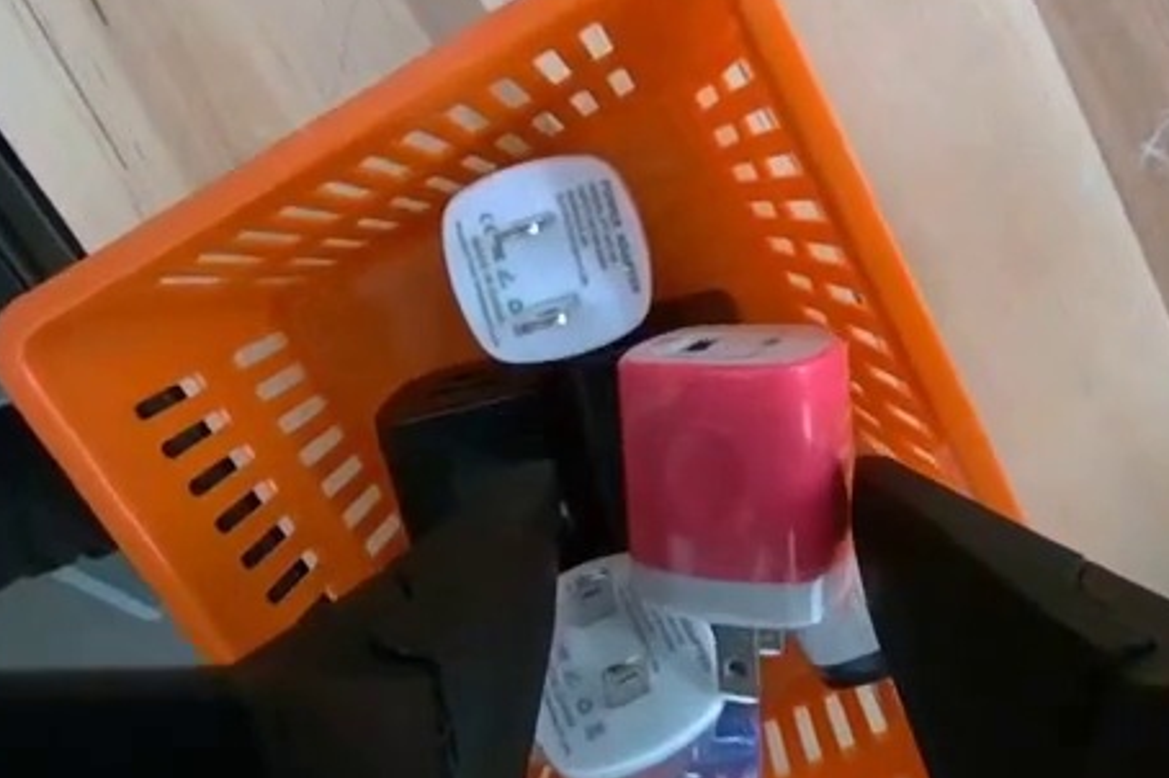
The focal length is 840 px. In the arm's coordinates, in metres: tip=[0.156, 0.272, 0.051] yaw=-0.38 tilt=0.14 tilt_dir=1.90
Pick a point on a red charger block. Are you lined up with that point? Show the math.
Red charger block: pixel (735, 470)
Where the gripper would land: (727, 491)
Offset right in the picture ≈ 0.001 m
Offset up in the picture ≈ 0.007 m
Picture right, in the arm's axes = (cos(yaw), sin(yaw)) = (cos(-0.38), sin(-0.38)) = (0.929, -0.371)
Picture up, in the arm's axes = (-sin(yaw), cos(yaw)) = (0.371, 0.929)
Move = offset right · picture right + offset up · picture up = 0.001 · (0.929, -0.371) + 0.007 · (0.371, 0.929) = (0.004, 0.006) m
New position = tip + move = (0.156, 0.272) + (0.004, 0.006) = (0.160, 0.278) m
Length of the move = √(0.004² + 0.006²) = 0.007 m
Lined up (within 0.02 m)? 0.007 < 0.02, so yes
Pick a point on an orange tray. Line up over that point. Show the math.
Orange tray: pixel (137, 346)
Where the gripper would land: (727, 491)
Offset right in the picture ≈ -0.092 m
Offset up in the picture ≈ 0.014 m
Picture right, in the arm's axes = (cos(yaw), sin(yaw)) = (cos(-0.38), sin(-0.38)) = (0.929, -0.371)
Picture up, in the arm's axes = (-sin(yaw), cos(yaw)) = (0.371, 0.929)
Move = offset right · picture right + offset up · picture up = -0.092 · (0.929, -0.371) + 0.014 · (0.371, 0.929) = (-0.080, 0.047) m
New position = tip + move = (0.156, 0.272) + (-0.080, 0.047) = (0.076, 0.319) m
Length of the move = √((-0.080)² + 0.047²) = 0.093 m
Lined up already (within 0.02 m)? 0.093 ≥ 0.02, so no
